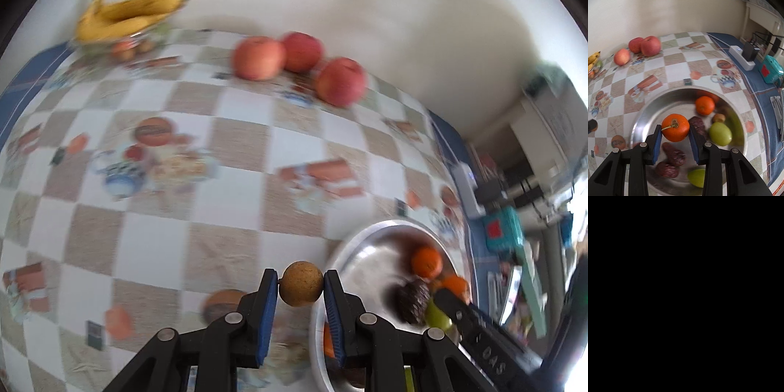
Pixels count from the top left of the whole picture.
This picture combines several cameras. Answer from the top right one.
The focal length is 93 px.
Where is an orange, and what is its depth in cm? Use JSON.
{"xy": [675, 130], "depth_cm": 10.3}
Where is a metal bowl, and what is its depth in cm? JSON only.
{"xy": [651, 108], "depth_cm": 19.7}
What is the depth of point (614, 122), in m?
0.222
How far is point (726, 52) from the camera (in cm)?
28.7
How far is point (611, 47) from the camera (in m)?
0.360
